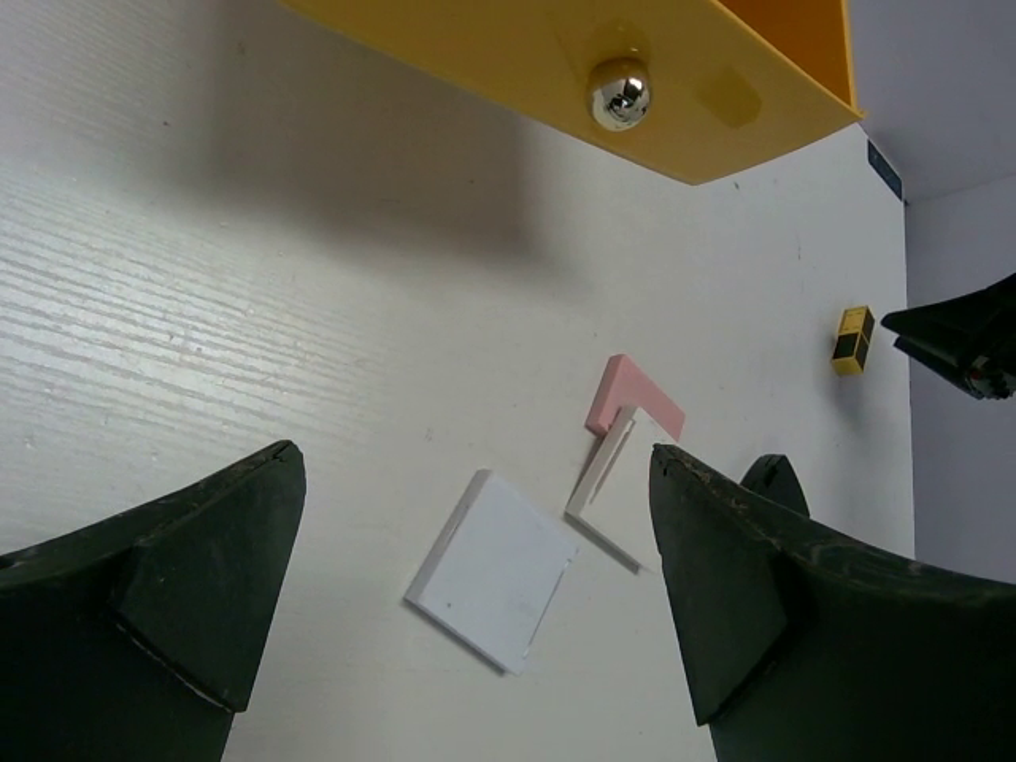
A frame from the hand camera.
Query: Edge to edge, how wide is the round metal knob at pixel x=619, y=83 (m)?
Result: 0.020 m
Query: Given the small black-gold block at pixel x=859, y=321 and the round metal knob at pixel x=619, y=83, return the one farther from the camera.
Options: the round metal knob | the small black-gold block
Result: the small black-gold block
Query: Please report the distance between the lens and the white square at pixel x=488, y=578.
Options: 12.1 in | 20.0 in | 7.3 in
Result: 12.1 in
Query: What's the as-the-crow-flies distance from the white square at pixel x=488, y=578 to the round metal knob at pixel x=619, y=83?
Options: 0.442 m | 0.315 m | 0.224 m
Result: 0.224 m
